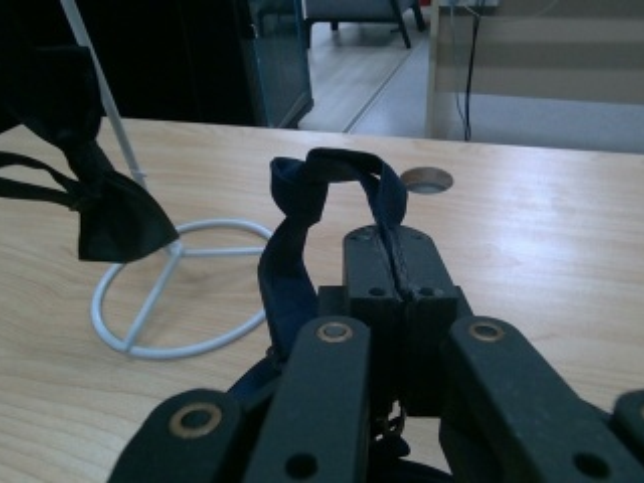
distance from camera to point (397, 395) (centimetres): 8.5
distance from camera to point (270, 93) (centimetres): 168.6
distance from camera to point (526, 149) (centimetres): 41.9
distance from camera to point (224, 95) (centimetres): 148.1
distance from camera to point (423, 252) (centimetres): 9.5
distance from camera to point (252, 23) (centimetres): 147.3
